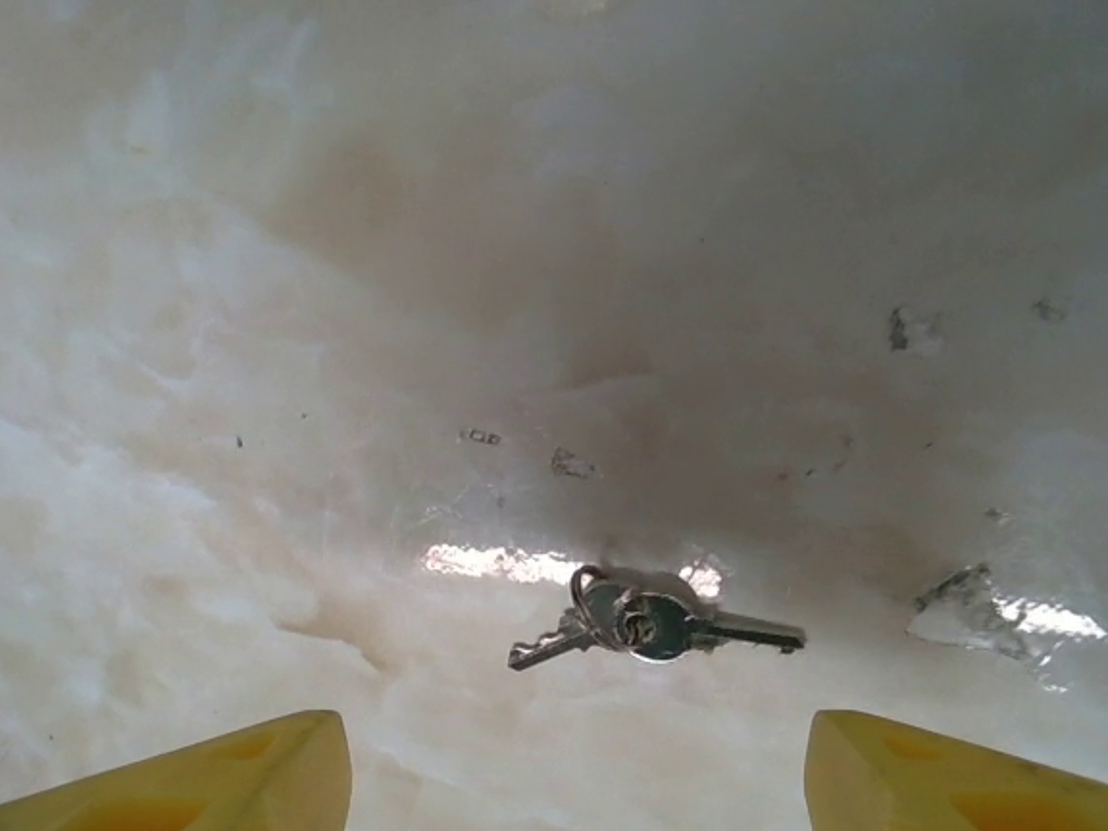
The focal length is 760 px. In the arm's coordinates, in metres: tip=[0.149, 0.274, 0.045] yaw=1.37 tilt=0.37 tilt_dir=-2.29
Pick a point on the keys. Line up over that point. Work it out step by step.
Keys: pixel (641, 624)
Spot straight below the gripper: (647, 614)
Error right in the image ≈ -0.001 m
Error up in the image ≈ -0.002 m
Image right, in the arm's axes = (cos(yaw), sin(yaw)) = (cos(1.37), sin(1.37)) = (0.199, 0.980)
Image up, in the arm's axes = (-sin(yaw), cos(yaw)) = (-0.980, 0.199)
Move = error right × image right + error up × image up = -0.001 × (0.199, 0.980) + (-0.002) × (-0.980, 0.199) = (0.002, -0.001) m
Goal = tip + move = (0.149, 0.274) + (0.002, -0.001) = (0.151, 0.273) m
Distance to move = √(0.002² + (-0.001)²) = 0.002 m
Lined up before moving (within 0.02 m)? 0.002 < 0.02, so yes
